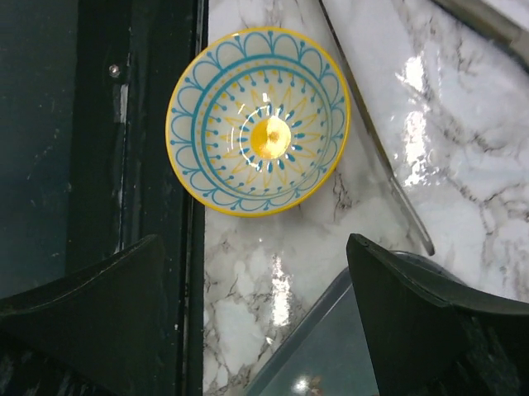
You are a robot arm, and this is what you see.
**How much do the fingers need to go left or right to get in line with the yellow-rimmed bowl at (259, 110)? (in mm)**
Estimate: 2 millimeters to the right.

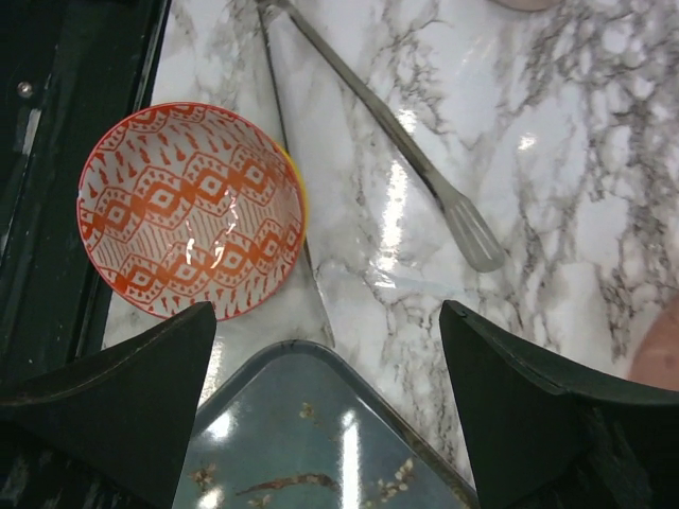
**How much do the fingers need to go left or right to get in line with the red patterned bowl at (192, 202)? (in mm)**
Estimate: 87 millimeters to the left.

